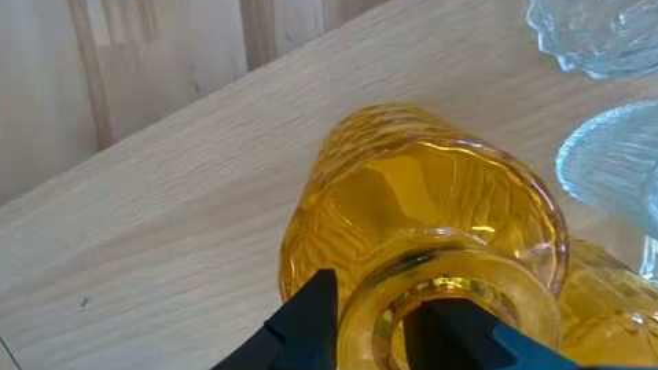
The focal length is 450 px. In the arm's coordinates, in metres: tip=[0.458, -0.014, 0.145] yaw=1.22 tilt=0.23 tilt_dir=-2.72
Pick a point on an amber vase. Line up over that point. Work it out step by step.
Amber vase: at (422, 286)
Spot straight below the gripper: (370, 286)
Error right in the image ≈ 0.011 m
Error up in the image ≈ 0.007 m
Image right, in the arm's axes = (cos(yaw), sin(yaw)) = (cos(1.22), sin(1.22)) = (0.344, 0.939)
Image up, in the arm's axes = (-sin(yaw), cos(yaw)) = (-0.939, 0.344)
Move = error right · image right + error up · image up = 0.011 · (0.344, 0.939) + 0.007 · (-0.939, 0.344) = (-0.003, 0.013) m
Goal = tip + move = (0.458, -0.014) + (-0.003, 0.013) = (0.455, -0.001) m
Length of the move = √((-0.003)² + 0.013²) = 0.013 m
Already lined up (within 0.02 m)? 0.013 < 0.02, so yes
